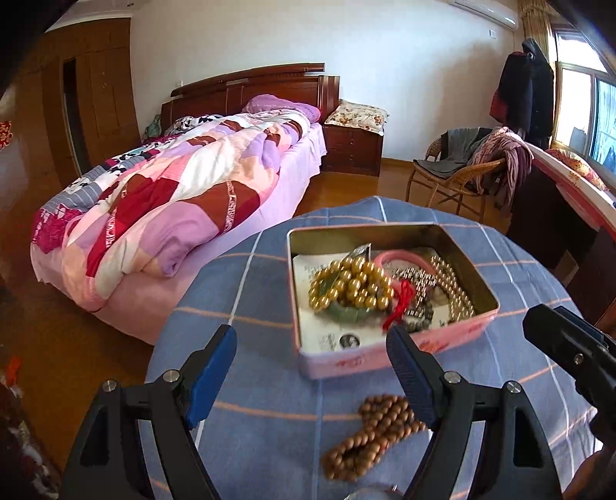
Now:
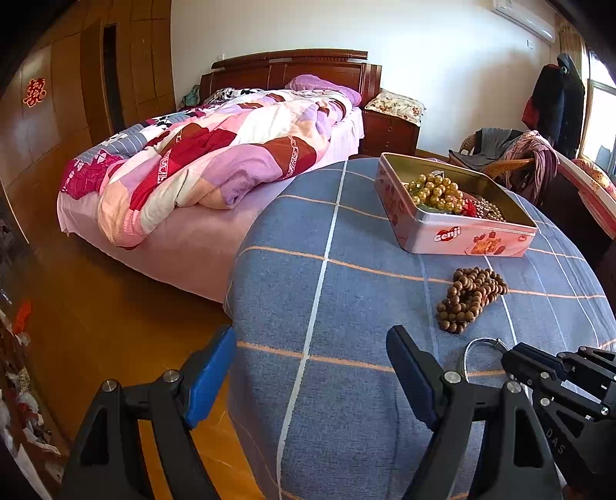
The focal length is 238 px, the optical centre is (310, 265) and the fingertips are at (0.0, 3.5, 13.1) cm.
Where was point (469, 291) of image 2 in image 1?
[360, 446]
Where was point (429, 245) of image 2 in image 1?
[330, 372]
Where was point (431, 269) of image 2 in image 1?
[332, 400]
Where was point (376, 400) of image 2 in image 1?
out of view
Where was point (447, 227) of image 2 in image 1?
[348, 359]
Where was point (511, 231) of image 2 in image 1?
[455, 330]
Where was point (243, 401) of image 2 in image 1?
out of view
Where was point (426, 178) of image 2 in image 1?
[340, 265]
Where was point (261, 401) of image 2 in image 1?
out of view
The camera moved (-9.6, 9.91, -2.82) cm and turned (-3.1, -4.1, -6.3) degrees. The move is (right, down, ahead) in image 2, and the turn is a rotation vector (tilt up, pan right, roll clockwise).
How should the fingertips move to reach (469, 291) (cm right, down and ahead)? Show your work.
Match in image 1: (360, 446)
Lens distortion: too large to triangulate
Estimated depth ≈ 15.9 cm
Right of the camera ≈ 12.8 cm
Down from the camera ≈ 2.1 cm
Offset = (right, down, depth) - fingertips = (12.8, 2.1, 15.9) - (0.0, 3.5, 13.1) = (12.8, -1.4, 2.8) cm
Between the fingers? no
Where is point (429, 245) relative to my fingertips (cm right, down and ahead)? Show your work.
Match in image 1: (330, 372)
Lens distortion: too large to triangulate
Estimated depth ≈ 20.9 cm
Right of the camera ≈ 11.5 cm
Down from the camera ≈ -2.0 cm
Offset = (right, down, depth) - fingertips = (11.5, -2.0, 20.9) - (0.0, 3.5, 13.1) = (11.5, -5.5, 7.8) cm
Between the fingers? no
